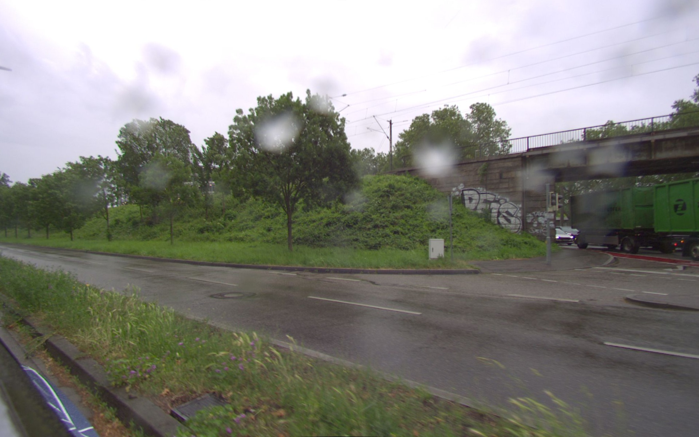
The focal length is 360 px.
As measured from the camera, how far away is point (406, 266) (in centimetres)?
1439

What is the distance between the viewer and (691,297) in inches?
311

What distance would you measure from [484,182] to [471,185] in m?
0.95

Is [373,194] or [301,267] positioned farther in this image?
[373,194]

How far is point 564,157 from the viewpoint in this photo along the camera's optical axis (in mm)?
23776

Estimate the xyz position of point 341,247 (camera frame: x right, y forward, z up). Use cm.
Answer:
(-17, 2123, -168)

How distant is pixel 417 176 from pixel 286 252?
13.7 metres

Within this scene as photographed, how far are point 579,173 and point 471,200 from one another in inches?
312

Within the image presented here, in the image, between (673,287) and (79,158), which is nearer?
(673,287)

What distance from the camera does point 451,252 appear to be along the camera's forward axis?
18128 mm

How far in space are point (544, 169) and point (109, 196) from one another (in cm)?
4339

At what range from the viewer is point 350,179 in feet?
66.0

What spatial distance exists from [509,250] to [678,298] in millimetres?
11751

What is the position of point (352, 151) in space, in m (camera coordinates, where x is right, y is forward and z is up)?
(0.48, 20.32, 3.56)

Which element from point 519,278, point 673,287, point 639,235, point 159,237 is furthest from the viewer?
point 159,237

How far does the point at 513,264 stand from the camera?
631 inches

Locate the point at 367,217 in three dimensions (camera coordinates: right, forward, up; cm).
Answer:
(155, 2401, -2)

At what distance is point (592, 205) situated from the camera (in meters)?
25.1

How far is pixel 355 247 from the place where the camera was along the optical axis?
20.4 m

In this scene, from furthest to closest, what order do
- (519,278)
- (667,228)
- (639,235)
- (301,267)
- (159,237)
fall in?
(159,237) > (639,235) > (667,228) > (301,267) > (519,278)

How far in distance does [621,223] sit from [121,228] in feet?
193

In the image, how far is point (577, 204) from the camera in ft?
89.0
